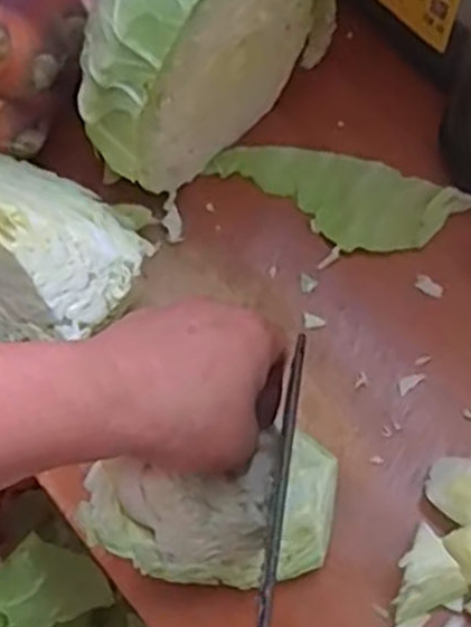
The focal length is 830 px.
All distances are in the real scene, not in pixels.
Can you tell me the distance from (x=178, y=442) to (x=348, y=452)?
153 millimetres

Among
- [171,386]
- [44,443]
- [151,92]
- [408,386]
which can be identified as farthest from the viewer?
[408,386]

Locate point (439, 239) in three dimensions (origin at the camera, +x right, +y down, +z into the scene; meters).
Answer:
(0.121, -0.043, 0.502)

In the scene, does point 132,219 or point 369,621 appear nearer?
point 369,621

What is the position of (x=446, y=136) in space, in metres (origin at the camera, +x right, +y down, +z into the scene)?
(0.127, -0.105, 0.513)

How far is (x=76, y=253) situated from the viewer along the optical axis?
44.1 centimetres

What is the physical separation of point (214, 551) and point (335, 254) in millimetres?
195

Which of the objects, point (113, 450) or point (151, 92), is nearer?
point (113, 450)

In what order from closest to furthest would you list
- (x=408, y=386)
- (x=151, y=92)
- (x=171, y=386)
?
(x=171, y=386), (x=151, y=92), (x=408, y=386)

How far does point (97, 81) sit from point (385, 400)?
22.9 centimetres

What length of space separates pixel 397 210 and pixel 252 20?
139 mm

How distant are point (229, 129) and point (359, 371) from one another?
167 millimetres

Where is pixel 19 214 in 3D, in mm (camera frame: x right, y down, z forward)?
(-113, -51, 441)

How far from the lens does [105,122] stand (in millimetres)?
446

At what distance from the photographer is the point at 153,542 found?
1.280 feet

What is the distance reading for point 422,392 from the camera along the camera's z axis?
0.47m

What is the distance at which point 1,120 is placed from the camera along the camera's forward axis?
0.49 m

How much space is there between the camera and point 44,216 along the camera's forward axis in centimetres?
45.0

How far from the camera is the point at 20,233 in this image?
44.1cm

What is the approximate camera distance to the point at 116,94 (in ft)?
1.41

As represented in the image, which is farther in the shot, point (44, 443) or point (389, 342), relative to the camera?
point (389, 342)

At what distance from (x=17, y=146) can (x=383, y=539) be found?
12.16 inches

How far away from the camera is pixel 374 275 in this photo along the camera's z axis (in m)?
0.50
